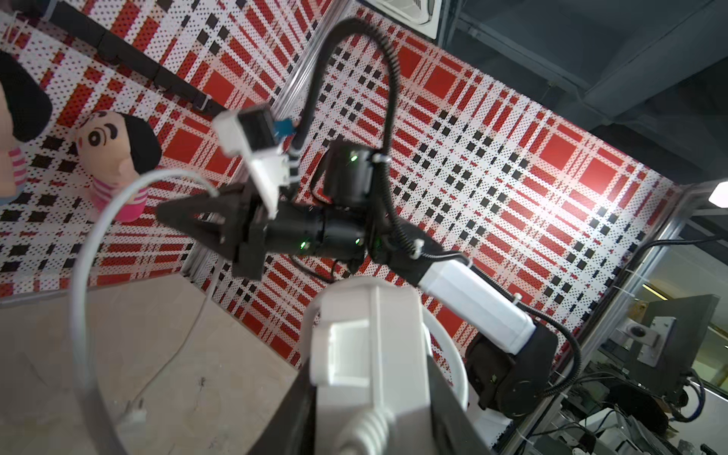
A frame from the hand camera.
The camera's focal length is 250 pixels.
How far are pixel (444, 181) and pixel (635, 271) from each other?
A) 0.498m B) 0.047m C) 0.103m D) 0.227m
A

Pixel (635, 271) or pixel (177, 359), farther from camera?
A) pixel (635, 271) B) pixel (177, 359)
A

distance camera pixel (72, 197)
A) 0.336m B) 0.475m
B

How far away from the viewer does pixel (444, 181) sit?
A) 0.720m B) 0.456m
A

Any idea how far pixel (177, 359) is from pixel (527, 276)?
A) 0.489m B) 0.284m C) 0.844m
C

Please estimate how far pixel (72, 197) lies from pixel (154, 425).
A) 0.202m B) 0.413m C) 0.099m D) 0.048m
B

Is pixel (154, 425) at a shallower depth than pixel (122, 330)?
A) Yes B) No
A

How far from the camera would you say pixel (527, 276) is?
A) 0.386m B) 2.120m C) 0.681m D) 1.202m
C

